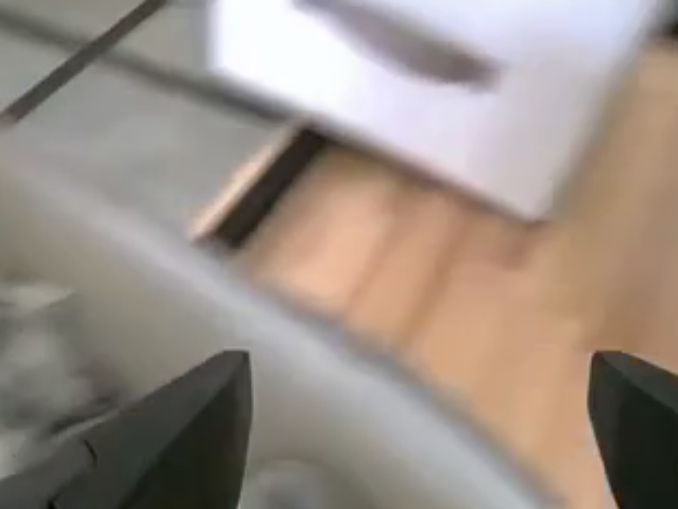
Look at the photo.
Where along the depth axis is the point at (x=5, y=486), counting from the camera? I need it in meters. about 0.064 meters
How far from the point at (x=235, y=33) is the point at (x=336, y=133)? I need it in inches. about 4.2 inches
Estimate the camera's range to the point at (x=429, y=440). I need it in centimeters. about 21.1 centimeters
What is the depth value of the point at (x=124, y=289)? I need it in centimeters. about 28.4 centimeters
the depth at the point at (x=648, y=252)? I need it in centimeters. about 48.9 centimeters
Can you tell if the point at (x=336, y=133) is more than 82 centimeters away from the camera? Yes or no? no
